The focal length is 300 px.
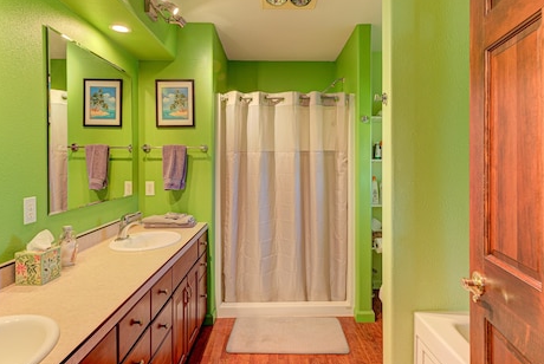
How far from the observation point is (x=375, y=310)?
2.78 meters

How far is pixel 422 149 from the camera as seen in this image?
1610mm

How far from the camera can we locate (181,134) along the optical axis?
8.12ft

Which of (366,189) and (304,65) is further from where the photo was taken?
(304,65)

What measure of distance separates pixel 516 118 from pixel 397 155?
85cm

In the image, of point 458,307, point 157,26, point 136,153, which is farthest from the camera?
point 136,153

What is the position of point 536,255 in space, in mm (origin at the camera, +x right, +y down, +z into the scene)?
(628, 173, 714)

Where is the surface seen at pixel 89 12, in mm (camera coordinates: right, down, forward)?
(-1034, -965, 1650)

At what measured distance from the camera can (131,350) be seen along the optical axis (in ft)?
3.96

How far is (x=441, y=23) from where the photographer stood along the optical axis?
5.08ft

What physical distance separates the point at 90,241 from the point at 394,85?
197cm

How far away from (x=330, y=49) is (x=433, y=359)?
2.62 meters

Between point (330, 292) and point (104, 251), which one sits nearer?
point (104, 251)

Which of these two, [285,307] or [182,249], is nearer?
[182,249]

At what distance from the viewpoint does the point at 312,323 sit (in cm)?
256

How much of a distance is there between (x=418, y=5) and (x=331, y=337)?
7.57 feet

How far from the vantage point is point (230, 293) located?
2.73m

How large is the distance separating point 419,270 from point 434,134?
75 centimetres

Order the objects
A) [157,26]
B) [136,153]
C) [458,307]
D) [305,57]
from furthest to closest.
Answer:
[305,57]
[136,153]
[157,26]
[458,307]

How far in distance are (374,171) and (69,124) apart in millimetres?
2586

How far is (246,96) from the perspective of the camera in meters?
2.60

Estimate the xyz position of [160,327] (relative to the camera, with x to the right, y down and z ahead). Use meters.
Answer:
(-0.53, 0.69, 1.50)

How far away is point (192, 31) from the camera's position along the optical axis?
94.2 inches
